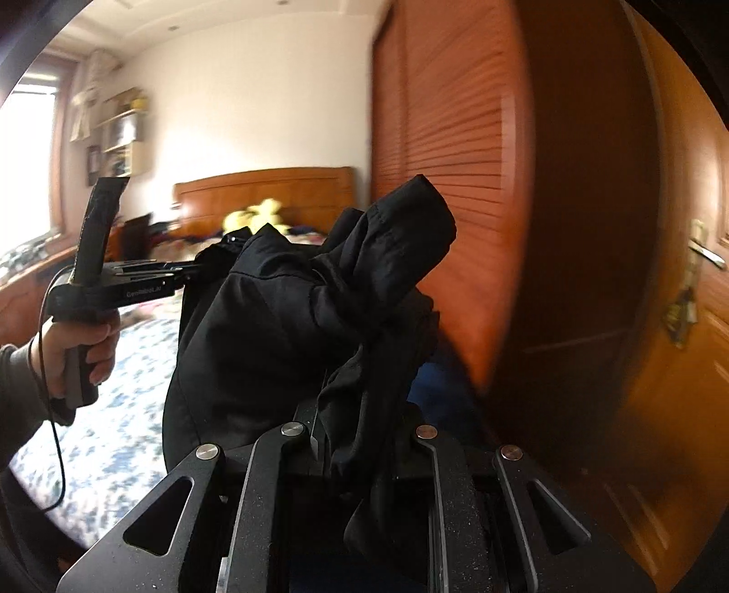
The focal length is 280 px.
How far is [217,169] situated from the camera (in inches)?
72.90

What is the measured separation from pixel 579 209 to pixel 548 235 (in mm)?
95

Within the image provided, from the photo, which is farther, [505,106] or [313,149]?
[313,149]

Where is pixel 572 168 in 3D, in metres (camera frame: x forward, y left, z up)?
(0.321, -0.355, 0.221)

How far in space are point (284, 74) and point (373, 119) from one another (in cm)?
94.5

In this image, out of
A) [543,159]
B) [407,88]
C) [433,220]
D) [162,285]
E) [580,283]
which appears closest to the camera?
[433,220]

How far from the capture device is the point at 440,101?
1.869 ft

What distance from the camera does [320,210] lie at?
77.98 inches

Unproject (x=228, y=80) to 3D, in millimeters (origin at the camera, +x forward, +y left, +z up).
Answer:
(1553, 1040, 1790)

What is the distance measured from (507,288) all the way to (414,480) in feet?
1.384

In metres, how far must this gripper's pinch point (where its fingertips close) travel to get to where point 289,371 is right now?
0.035

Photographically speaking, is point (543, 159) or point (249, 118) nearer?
point (543, 159)

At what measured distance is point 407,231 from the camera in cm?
12.5

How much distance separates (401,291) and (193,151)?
244.4 cm

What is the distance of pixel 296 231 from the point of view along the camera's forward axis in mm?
1807

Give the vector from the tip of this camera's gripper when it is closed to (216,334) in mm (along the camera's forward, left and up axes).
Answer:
(4, 75, 20)

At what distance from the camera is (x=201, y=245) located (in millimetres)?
1658

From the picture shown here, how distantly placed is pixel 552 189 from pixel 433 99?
48.8cm

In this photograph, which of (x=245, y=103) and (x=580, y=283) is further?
(x=245, y=103)

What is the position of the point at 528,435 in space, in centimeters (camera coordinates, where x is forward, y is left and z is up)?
(58.0, -45.4, -35.3)

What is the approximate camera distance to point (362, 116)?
5.995 feet

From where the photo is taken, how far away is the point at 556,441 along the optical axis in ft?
2.005

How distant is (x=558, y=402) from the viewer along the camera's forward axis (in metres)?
0.549

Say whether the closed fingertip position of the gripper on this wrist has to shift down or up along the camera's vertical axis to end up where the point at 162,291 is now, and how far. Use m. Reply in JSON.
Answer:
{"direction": "up", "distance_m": 0.046}

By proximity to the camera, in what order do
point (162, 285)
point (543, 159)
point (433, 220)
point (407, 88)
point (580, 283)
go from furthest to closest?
point (407, 88) > point (580, 283) > point (543, 159) > point (162, 285) > point (433, 220)

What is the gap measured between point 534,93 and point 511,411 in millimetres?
614

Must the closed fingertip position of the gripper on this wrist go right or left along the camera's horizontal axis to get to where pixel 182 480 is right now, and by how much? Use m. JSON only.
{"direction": "left", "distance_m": 0.048}
